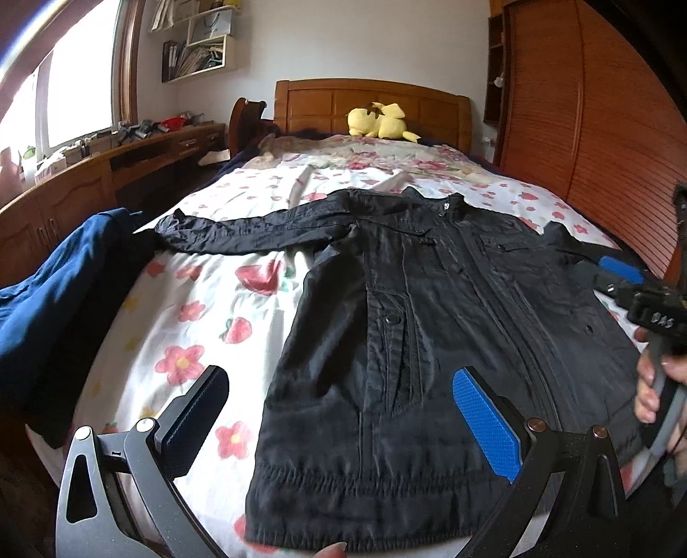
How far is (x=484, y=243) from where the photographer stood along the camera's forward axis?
439 millimetres

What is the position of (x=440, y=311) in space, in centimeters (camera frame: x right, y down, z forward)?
(9.7, 1.8, 25.8)

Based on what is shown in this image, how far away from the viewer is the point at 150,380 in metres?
0.177

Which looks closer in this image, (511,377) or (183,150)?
(511,377)

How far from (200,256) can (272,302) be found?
166 millimetres

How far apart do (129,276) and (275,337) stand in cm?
24.5

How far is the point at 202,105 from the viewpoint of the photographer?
1551 millimetres

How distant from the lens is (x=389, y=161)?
1155mm

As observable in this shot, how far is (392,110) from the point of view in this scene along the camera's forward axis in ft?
4.810

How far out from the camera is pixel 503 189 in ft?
2.753

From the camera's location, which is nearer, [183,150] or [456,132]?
[183,150]

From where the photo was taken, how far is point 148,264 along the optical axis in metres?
0.322

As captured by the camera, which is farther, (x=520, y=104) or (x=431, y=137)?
(x=431, y=137)

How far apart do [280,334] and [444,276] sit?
8.63 inches

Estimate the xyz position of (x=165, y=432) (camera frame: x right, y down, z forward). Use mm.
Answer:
(-52, 40, 58)

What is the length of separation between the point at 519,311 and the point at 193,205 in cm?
71.4

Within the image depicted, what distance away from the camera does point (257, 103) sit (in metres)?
1.179

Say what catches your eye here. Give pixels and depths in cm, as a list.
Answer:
- floral bed (193, 300): 26.2 cm
- headboard (373, 107): 149.9 cm
- spread jacket (429, 322): 23.8 cm
